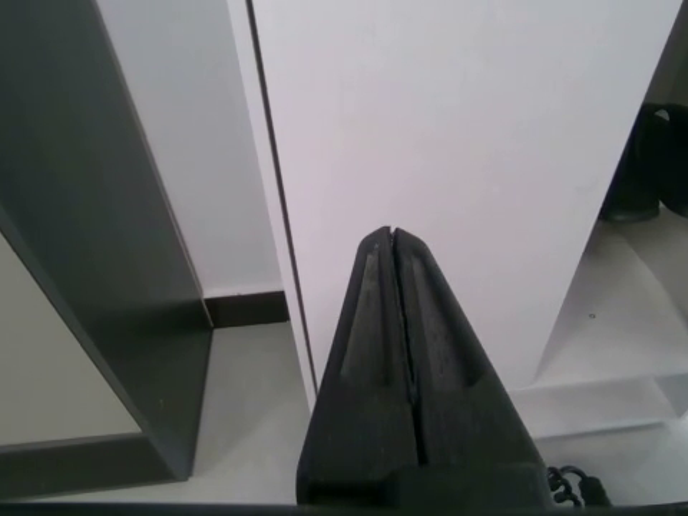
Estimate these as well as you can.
can see the floor:
yes
the point at (687, 440) z distance from camera (cm):
61.8
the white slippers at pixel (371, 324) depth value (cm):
not in frame
